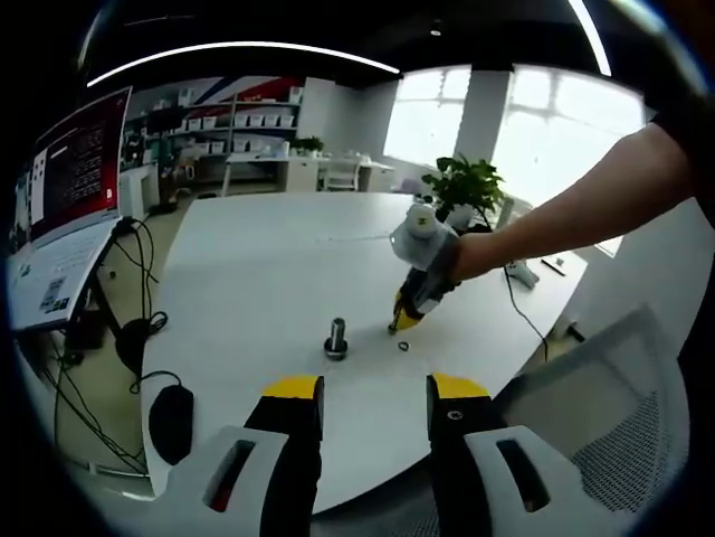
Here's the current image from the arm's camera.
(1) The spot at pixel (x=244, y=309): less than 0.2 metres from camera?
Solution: no
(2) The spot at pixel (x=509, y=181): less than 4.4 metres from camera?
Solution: yes
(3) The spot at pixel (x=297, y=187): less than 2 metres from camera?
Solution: no
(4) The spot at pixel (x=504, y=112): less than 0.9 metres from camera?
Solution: no
